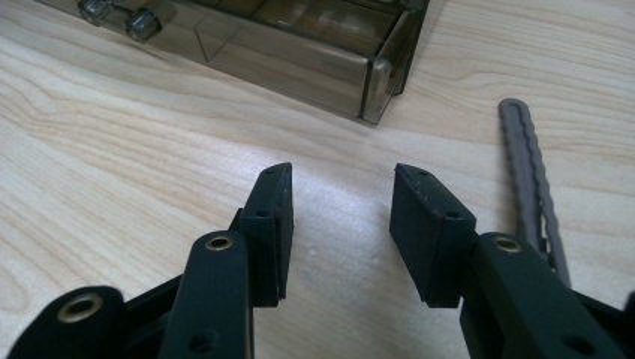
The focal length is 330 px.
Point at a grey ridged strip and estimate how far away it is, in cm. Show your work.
Position in the image: (529, 171)
Opposite edges: (515, 198), (549, 191)
Size in the image = sqrt((549 - 515)**2 + (198 - 191)**2) = 35 px
Actual size ~ 1.1 cm
Distance from the camera = focal length * actual size / size in the image = 330 * 1.1 / 35 = 10.4 cm
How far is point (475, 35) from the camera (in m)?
0.154
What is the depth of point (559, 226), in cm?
10.9
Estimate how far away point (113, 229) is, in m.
0.112
